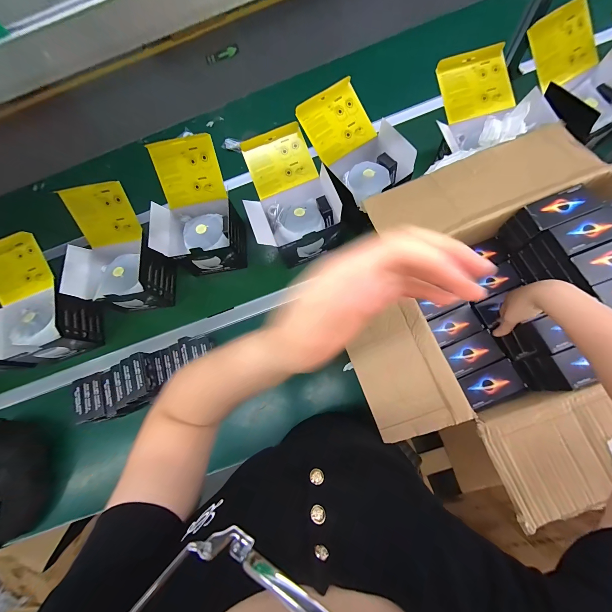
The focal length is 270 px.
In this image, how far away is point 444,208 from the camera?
513mm

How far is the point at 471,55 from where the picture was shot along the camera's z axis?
2.179 ft

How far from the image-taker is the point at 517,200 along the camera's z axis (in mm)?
486

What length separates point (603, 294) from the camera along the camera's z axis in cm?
42.0

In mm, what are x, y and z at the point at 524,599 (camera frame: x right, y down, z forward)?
(128, 172, 158)

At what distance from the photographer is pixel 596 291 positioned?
423 millimetres

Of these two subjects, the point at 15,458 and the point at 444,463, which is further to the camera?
the point at 444,463

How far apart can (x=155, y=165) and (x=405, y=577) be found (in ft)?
2.79

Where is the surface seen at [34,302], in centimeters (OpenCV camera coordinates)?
(-69.1, -0.8, 68.8)

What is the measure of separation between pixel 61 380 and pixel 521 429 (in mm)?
1077

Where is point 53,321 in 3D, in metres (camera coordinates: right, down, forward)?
(-0.612, 0.037, 0.655)

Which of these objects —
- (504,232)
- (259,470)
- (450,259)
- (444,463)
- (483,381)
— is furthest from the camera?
(444,463)

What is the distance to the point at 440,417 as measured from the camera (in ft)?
1.35

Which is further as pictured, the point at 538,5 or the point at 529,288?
the point at 538,5

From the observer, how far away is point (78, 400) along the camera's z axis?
633 mm

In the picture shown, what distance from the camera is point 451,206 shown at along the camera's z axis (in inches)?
20.14

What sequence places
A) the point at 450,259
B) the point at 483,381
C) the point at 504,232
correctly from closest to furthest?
the point at 450,259 → the point at 483,381 → the point at 504,232

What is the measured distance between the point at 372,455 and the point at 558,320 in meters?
0.31

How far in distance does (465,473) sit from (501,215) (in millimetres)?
1034

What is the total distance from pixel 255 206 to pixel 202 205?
0.594ft

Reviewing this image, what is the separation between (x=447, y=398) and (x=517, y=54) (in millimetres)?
1021

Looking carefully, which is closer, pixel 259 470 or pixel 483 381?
pixel 259 470

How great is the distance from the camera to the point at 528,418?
40.0cm
